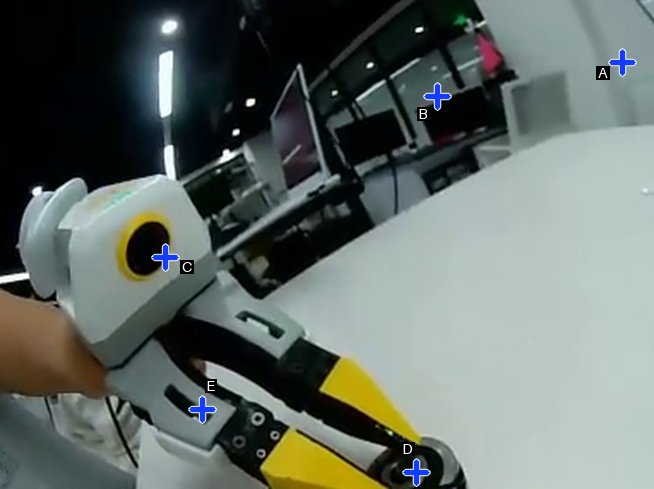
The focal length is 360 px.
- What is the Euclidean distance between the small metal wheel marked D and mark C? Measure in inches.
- My estimate is 5.3 inches.
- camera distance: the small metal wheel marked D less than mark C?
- Yes.
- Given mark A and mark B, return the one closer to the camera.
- I'd say mark A.
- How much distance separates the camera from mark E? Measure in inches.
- I'd estimate 5.0 inches.
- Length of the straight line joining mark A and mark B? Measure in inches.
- I'd say 85.9 inches.
